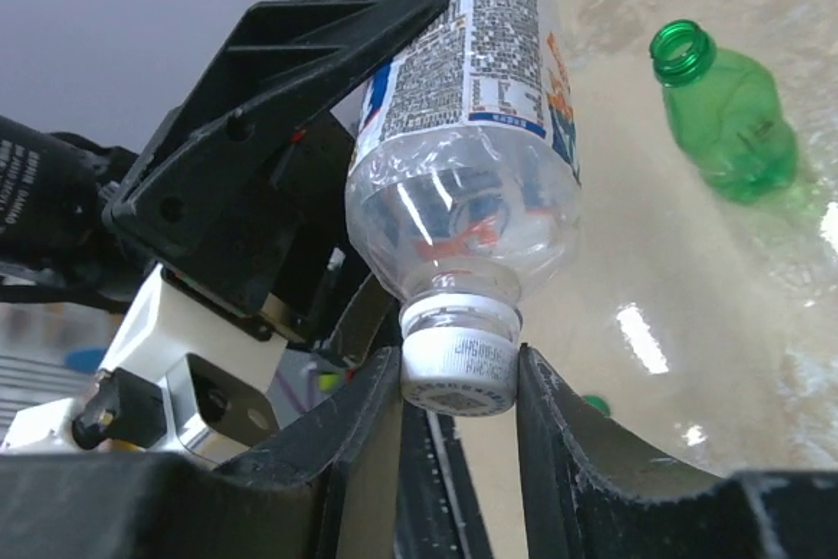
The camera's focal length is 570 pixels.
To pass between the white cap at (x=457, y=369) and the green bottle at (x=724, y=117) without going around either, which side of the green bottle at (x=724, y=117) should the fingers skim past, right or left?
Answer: left
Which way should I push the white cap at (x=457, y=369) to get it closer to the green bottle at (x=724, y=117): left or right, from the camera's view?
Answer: right
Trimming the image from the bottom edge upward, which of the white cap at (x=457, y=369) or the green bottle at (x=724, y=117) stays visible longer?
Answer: the green bottle
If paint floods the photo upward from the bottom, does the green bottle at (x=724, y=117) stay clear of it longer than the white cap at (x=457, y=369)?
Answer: yes
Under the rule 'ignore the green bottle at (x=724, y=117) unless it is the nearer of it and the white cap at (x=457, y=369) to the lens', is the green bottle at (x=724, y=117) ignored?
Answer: yes
